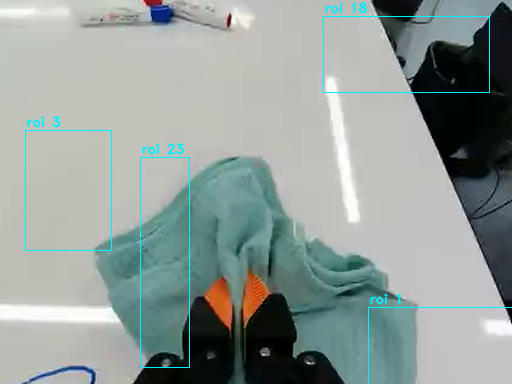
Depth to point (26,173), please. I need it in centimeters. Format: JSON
{"value_cm": 25.4}
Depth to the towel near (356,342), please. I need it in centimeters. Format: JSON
{"value_cm": 18.8}
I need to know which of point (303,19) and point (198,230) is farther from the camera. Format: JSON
{"value": "point (303,19)"}
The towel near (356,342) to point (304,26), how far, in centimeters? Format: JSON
{"value_cm": 40.5}
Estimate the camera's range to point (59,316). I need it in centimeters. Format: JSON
{"value_cm": 18.8}
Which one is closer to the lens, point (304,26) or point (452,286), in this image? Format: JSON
{"value": "point (452,286)"}
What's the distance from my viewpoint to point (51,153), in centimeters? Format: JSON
{"value_cm": 27.0}
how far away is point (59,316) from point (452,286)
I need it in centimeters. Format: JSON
{"value_cm": 30.7}
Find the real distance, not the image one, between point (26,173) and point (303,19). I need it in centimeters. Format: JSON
{"value_cm": 39.5}
